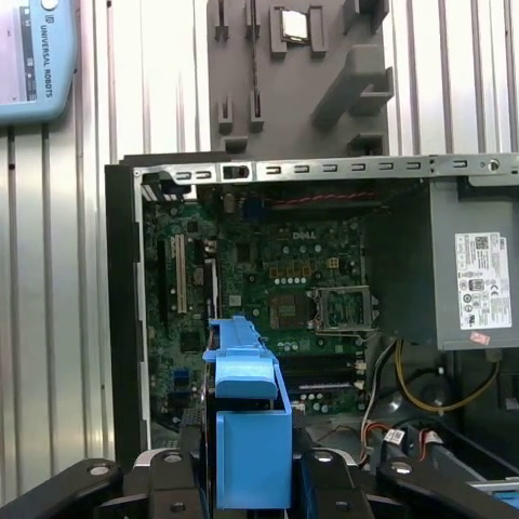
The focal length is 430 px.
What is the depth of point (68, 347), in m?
0.495
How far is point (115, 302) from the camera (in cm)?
32.2
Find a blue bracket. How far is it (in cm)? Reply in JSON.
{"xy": [252, 438], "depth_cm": 12.1}
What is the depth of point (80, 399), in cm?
49.3
